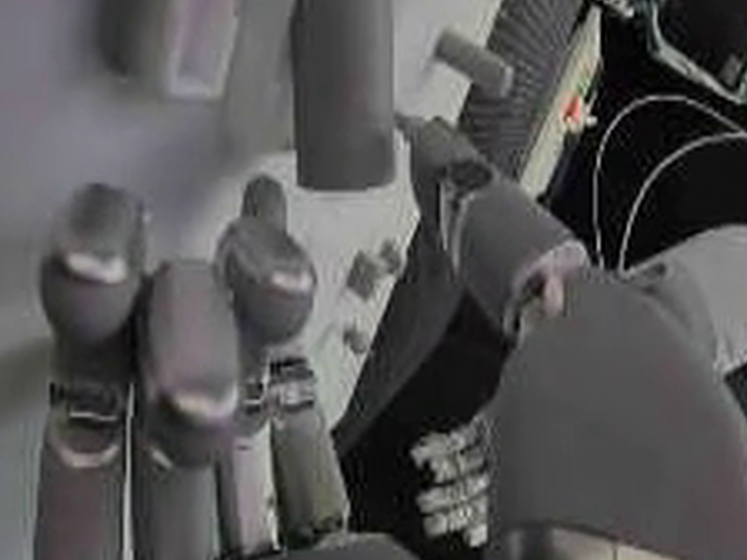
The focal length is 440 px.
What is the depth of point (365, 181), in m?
0.13
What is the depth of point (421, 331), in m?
0.59
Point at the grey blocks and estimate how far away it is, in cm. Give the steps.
Location: (345, 55)
Endpoints: (291, 67), (391, 65)
Size in the image = √((391 - 291)² + (67 - 65)²) = 100 px
True size ≈ 3.0 cm
Depth = focal length × true size / size in the image = 440 × 3.0 / 100 = 13.2 cm
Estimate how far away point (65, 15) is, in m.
0.08
